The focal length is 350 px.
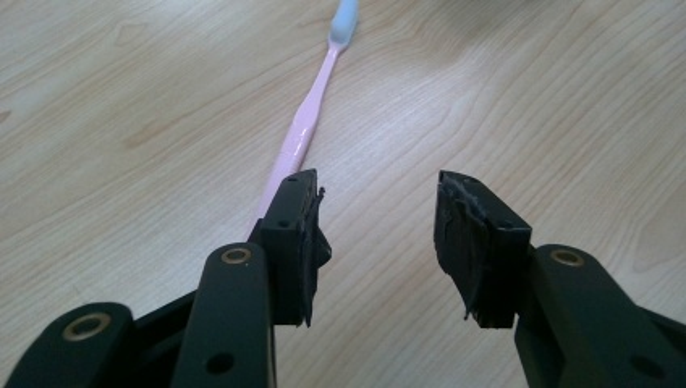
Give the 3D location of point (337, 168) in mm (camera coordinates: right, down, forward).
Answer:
(-3, -13, 184)

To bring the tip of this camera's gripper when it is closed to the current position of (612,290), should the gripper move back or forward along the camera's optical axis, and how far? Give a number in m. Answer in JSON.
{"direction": "back", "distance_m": 0.049}

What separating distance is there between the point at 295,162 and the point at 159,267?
3.20 inches

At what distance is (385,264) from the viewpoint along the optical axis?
0.568ft

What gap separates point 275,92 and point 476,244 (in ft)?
0.480

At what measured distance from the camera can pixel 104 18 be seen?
7.73 inches

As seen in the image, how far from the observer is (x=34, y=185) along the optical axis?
169 mm

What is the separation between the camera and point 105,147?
0.177m

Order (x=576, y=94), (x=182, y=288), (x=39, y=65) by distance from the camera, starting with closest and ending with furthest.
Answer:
(x=182, y=288) → (x=39, y=65) → (x=576, y=94)

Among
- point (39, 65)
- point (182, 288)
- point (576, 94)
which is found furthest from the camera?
point (576, 94)

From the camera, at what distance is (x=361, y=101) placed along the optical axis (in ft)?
0.641

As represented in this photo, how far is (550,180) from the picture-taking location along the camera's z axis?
19.2cm

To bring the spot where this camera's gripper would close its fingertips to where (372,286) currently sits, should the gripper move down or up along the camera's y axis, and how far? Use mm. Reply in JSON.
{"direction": "down", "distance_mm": 43}

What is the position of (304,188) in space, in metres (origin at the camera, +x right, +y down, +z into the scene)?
(-0.010, -0.002, 0.096)

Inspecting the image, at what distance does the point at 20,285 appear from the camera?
6.20 inches

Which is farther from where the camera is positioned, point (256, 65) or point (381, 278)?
point (256, 65)

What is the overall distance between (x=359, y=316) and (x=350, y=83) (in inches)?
4.90

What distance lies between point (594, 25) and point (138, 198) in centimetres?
28.9

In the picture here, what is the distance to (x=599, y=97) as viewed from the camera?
20.9 cm

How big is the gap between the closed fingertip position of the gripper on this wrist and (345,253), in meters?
0.068

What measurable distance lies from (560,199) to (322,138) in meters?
0.133

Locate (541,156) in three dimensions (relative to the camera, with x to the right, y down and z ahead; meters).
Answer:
(0.111, -0.021, 0.196)

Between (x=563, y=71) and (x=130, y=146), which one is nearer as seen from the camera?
(x=130, y=146)

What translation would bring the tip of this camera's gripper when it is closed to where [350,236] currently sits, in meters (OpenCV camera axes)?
(-0.006, 0.019, 0.064)

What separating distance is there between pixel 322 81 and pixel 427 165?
0.073m

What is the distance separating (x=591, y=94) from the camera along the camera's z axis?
209 mm
